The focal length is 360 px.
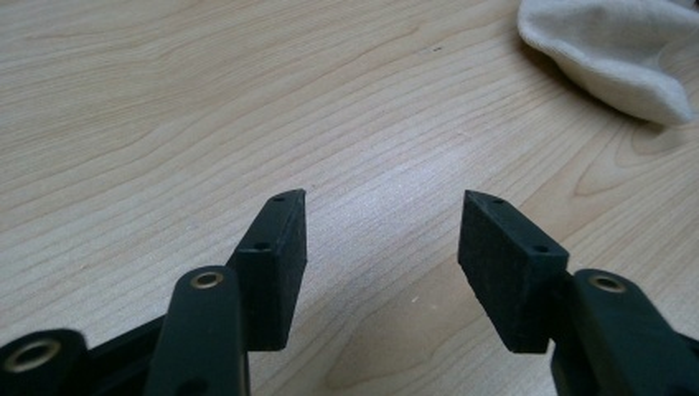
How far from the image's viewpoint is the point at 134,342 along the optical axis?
0.207 ft

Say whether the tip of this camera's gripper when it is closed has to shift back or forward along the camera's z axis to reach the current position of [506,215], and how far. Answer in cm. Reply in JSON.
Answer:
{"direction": "back", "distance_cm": 2.9}

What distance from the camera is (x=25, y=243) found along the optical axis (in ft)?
0.419

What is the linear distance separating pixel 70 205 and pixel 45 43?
108mm

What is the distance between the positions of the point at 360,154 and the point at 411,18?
0.112 m

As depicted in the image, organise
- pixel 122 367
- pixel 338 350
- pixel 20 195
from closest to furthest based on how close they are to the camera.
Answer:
pixel 122 367 < pixel 338 350 < pixel 20 195

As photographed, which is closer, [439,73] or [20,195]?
[20,195]

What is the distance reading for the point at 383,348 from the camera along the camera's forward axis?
4.59 inches

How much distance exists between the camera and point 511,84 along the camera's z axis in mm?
190

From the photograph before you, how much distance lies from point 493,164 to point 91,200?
0.552 feet

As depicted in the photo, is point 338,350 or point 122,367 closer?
point 122,367

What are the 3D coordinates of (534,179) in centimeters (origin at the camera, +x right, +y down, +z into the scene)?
(8.3, -0.8, 15.7)

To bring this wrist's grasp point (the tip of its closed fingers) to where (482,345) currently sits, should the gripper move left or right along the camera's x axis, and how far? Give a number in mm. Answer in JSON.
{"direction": "right", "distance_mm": 34}

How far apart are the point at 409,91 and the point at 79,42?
17.6 centimetres

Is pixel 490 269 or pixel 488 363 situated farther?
pixel 488 363

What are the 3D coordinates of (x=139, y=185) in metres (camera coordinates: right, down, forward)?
(-0.084, -0.005, 0.143)

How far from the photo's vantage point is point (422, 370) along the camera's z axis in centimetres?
11.4

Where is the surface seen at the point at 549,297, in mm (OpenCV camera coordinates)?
(40, 20, 70)

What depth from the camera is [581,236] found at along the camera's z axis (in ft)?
0.470

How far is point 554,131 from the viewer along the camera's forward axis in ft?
0.569

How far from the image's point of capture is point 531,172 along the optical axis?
15.9 cm

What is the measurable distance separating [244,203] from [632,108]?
192mm

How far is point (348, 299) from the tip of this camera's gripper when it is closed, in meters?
0.033

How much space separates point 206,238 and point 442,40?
169mm

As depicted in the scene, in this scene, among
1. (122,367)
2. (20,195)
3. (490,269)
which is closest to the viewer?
(122,367)

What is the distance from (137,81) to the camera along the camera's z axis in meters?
0.174

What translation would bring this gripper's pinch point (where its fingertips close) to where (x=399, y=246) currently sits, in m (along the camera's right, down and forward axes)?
(0.009, 0.012, 0.024)
